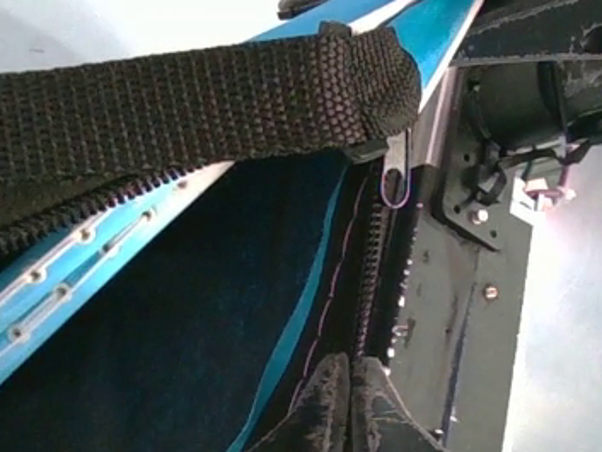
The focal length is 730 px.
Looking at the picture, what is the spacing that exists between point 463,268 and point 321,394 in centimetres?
39.4

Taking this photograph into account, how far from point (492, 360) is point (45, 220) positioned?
1.406 ft

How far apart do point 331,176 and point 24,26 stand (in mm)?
244

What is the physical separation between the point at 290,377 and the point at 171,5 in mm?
292

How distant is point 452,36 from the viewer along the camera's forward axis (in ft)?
0.543

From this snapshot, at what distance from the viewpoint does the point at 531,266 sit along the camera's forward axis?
0.545 m

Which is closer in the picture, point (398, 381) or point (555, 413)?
point (398, 381)

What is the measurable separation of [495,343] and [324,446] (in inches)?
16.97

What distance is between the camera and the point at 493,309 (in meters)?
0.504

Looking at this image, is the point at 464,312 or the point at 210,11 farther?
the point at 464,312

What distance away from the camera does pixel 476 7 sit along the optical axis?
17.3 centimetres

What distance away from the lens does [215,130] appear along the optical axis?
4.74 inches

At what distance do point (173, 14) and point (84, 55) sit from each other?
5.7 centimetres

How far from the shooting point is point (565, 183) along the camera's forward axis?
58.3 cm

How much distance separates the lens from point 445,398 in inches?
18.27

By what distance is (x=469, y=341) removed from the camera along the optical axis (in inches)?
19.07

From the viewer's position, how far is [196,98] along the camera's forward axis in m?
0.121

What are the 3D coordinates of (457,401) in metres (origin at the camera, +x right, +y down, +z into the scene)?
(0.104, 0.116, 0.469)

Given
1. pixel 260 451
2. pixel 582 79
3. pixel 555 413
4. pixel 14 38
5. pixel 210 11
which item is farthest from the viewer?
pixel 555 413

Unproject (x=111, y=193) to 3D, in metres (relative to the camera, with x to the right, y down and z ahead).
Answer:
(-0.029, -0.005, 0.118)

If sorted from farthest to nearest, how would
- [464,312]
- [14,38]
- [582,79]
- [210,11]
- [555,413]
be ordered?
[555,413]
[464,312]
[582,79]
[210,11]
[14,38]

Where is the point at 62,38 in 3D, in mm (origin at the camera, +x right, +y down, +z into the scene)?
(-108, -85, 351)
